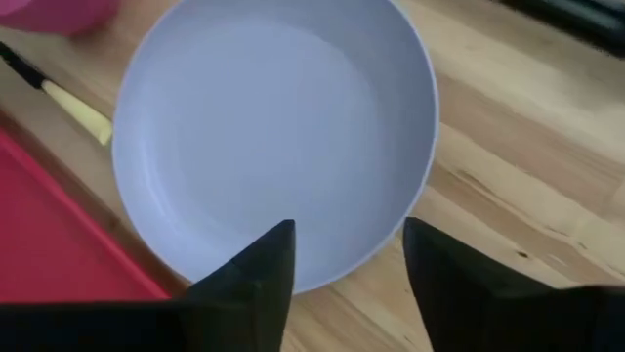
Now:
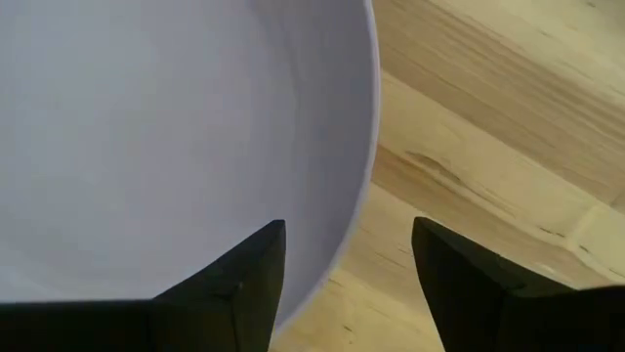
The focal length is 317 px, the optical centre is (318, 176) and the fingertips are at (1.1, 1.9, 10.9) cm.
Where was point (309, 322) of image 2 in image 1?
[373, 274]
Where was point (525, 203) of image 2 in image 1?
[535, 209]
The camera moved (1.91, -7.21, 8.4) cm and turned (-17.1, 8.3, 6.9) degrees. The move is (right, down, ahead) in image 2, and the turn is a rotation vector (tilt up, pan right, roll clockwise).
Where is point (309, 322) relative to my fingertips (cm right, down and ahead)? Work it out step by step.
Same point in image 1: (373, 274)
Lens distortion: small
Without the rotation = (373, 274) rotated by (17.1, -8.3, -6.9) degrees = (330, 172)
Disparity in y = 172 - 322 = -150 px
Pixels from centre = 172 - 176 = -4 px
Depth = (focal length · move down - pixels from centre · move ahead) / disparity = (317 · (-7.21) - (-4) · 8.4) / (-150) = (-2285.57 - (-33.6)) / (-150) = -2251.97 / (-150) = 15.0 cm
Right of the camera = (x - centre x) · depth / focal length = (309 - 318) · 15.0 / 317 = -0.4 cm
Down from the camera = (y - centre y) · depth / focal length = (322 - 176) · 15.0 / 317 = 6.9 cm
From the fingertips = (right, down, depth) - fingertips = (-0.4, 6.9, 15.0) - (1.1, 1.9, 10.9) = (-1.5, 5.0, 4.1) cm
Between the fingers? no
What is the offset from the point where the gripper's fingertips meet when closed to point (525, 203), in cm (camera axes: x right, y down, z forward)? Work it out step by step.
Same point in image 1: (535, 209)
Lens distortion: small
Without the rotation = (535, 209) rotated by (17.1, -8.3, -6.9) degrees = (474, 92)
Disparity in y = 92 - 203 = -111 px
Pixels from centre = 92 - 176 = -84 px
Depth = (focal length · move down - pixels from centre · move ahead) / disparity = (317 · (-7.21) - (-84) · 8.4) / (-111) = (-2285.57 - (-705.6)) / (-111) = -1579.97 / (-111) = 14.2 cm
Right of the camera = (x - centre x) · depth / focal length = (525 - 318) · 14.2 / 317 = 9.3 cm
Down from the camera = (y - centre y) · depth / focal length = (203 - 176) · 14.2 / 317 = 1.2 cm
From the fingertips = (right, down, depth) - fingertips = (9.3, 1.2, 14.2) - (1.1, 1.9, 10.9) = (8.2, -0.7, 3.3) cm
Between the fingers? no
